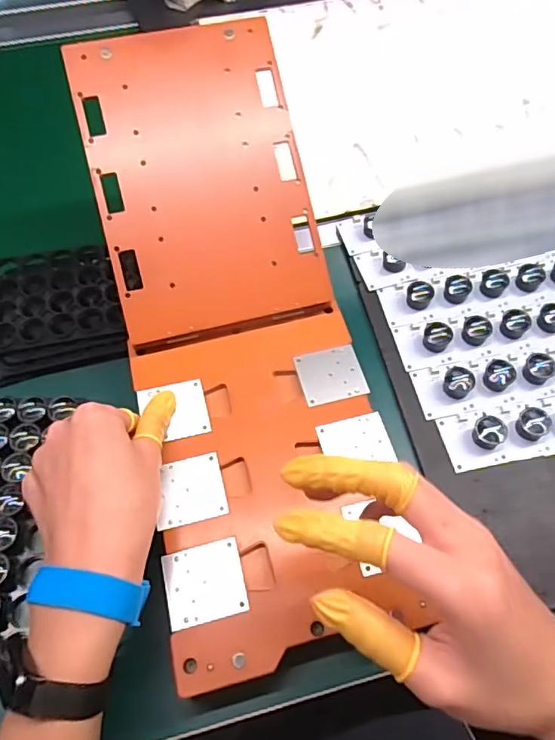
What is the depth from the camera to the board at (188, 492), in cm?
35.6
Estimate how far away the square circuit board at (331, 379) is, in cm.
39.9
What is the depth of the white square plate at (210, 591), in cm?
32.6
